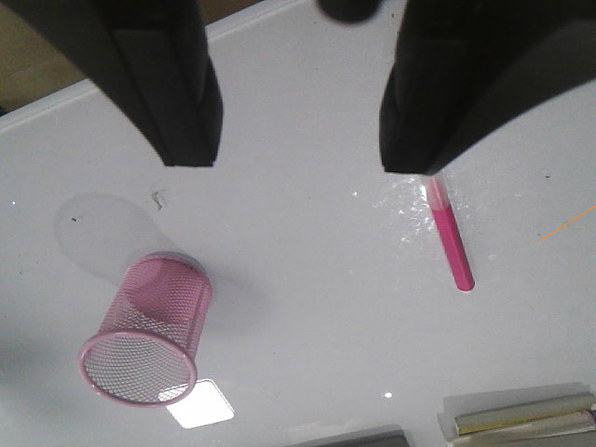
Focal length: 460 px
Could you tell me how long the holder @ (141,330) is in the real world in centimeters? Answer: 12.4 centimetres
